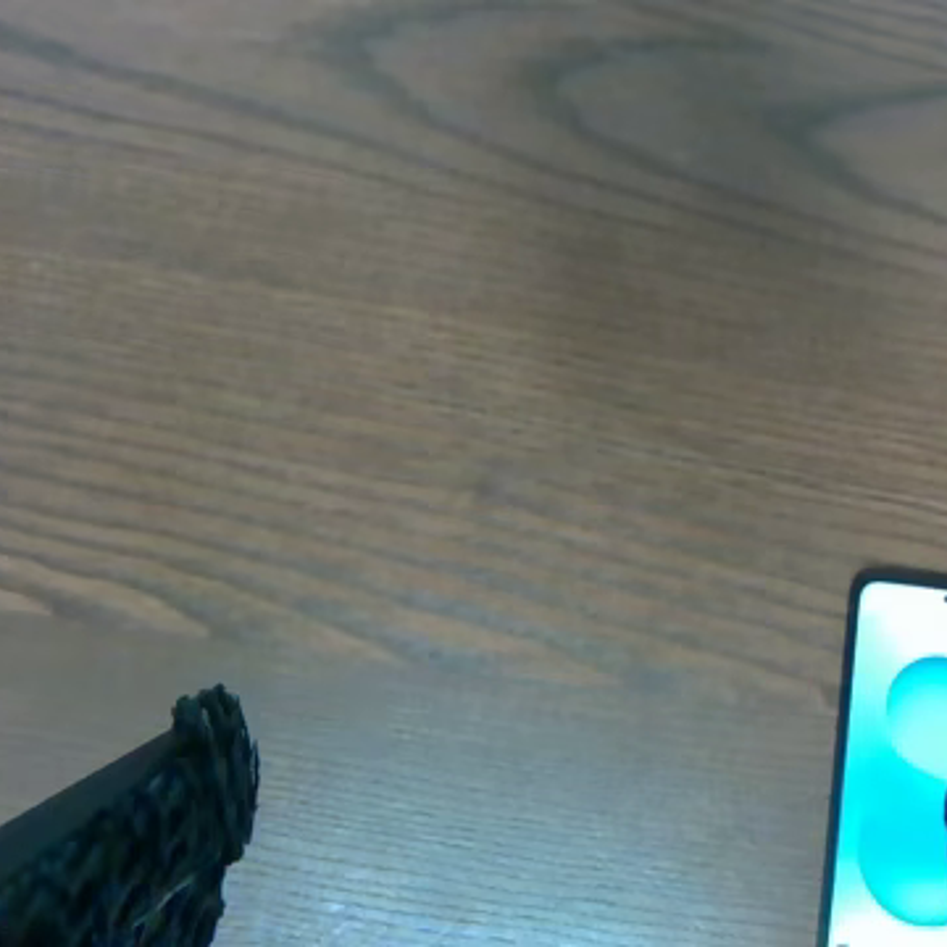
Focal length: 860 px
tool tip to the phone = 28.5 cm
